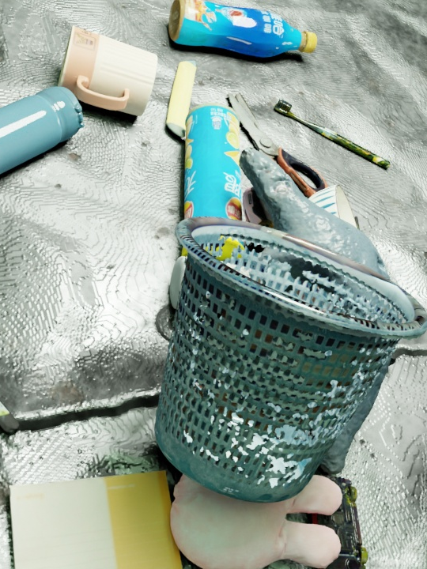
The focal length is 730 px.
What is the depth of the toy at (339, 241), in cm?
76.6
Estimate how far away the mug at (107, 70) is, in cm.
87.6
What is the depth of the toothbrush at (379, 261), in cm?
89.7
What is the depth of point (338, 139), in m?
1.02
